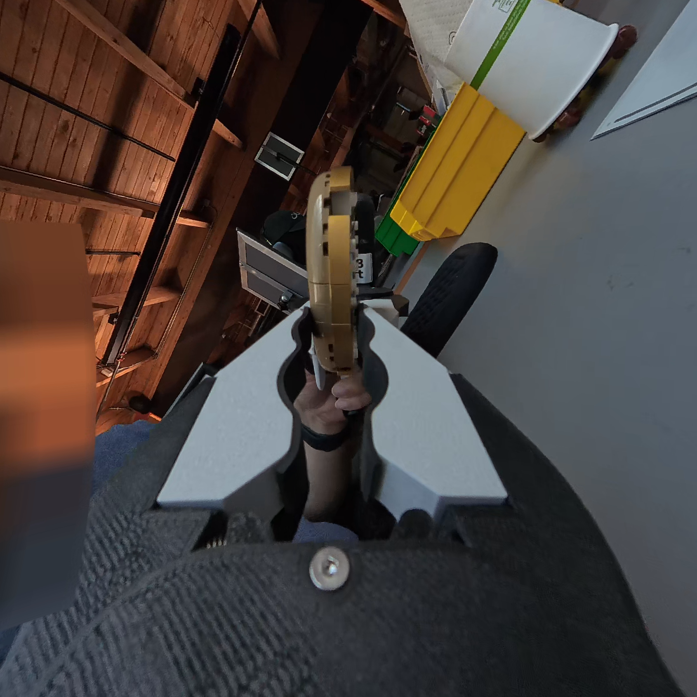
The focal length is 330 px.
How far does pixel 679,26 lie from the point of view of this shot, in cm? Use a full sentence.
The distance from the camera to pixel 679,26 is 20.9 centimeters.

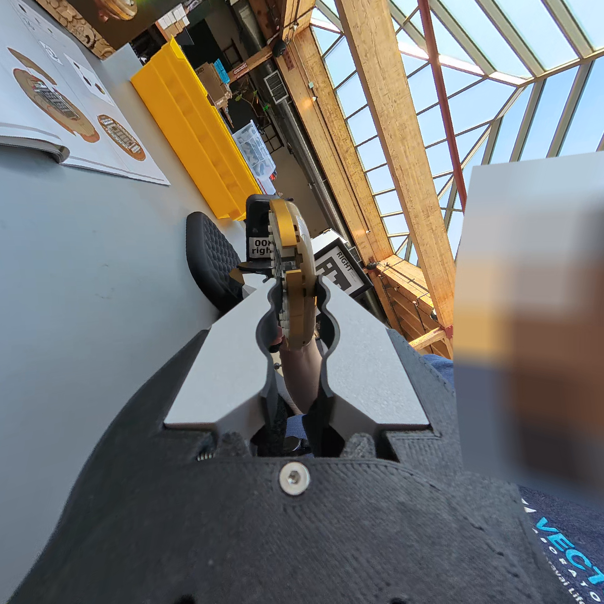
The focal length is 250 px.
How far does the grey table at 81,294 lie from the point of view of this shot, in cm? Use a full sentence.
The distance from the camera to the grey table at 81,294 is 14.6 centimeters.

